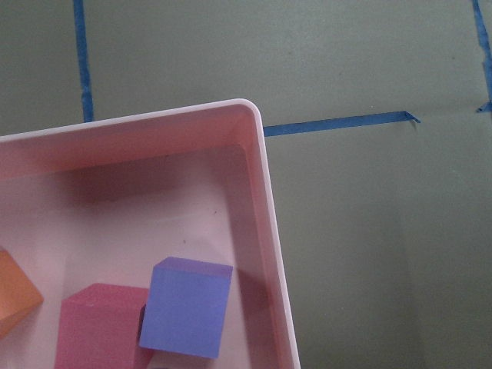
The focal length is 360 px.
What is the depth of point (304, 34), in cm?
35.7
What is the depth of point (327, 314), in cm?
33.5
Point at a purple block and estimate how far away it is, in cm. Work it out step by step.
Pixel: (186, 308)
Edge pixels: (147, 300), (224, 313)
Size in pixels = sqrt((224 - 147)^2 + (313 - 300)^2) = 78 px
True size: about 5.9 cm
Depth = focal length * true size / size in pixels = 360 * 5.9 / 78 = 27.2 cm
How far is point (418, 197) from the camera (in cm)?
34.4
